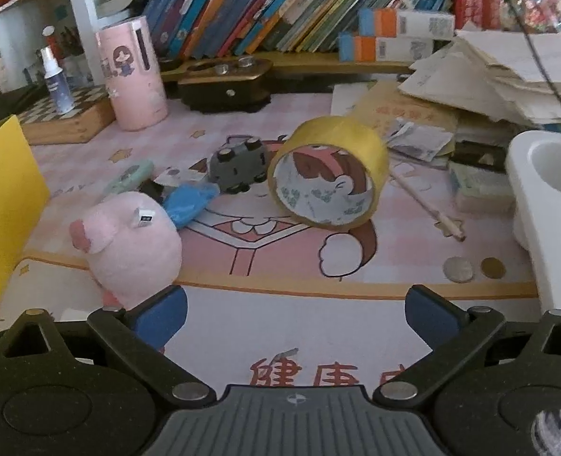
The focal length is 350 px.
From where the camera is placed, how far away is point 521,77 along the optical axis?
0.808 feet

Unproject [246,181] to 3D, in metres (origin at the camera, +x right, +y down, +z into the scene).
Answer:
(-0.033, -0.045, 0.343)

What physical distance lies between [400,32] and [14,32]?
3.203ft

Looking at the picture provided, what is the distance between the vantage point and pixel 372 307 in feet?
0.751

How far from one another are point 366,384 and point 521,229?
17.1 centimetres

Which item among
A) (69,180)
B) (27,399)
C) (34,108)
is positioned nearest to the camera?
(27,399)

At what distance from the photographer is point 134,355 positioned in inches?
2.71

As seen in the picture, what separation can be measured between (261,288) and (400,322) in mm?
100

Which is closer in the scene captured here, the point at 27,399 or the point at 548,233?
the point at 27,399

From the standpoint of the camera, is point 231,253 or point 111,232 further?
point 231,253

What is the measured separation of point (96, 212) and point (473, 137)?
0.387m

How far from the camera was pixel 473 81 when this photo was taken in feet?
1.166

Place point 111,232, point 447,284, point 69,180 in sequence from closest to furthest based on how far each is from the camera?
point 111,232 < point 447,284 < point 69,180

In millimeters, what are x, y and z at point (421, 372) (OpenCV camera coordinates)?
(27, 29, 61)

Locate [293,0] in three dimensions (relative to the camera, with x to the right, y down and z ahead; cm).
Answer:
(1.9, -37.4, 49.8)

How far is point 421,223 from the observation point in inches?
11.01

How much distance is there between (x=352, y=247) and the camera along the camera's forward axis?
0.271m

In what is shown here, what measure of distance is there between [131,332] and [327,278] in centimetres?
18.8

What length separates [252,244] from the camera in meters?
0.287

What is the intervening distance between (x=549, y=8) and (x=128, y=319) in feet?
2.080

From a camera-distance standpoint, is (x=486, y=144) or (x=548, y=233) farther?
(x=486, y=144)

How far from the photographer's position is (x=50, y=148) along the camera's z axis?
506 mm

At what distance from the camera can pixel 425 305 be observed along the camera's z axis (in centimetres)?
10.8
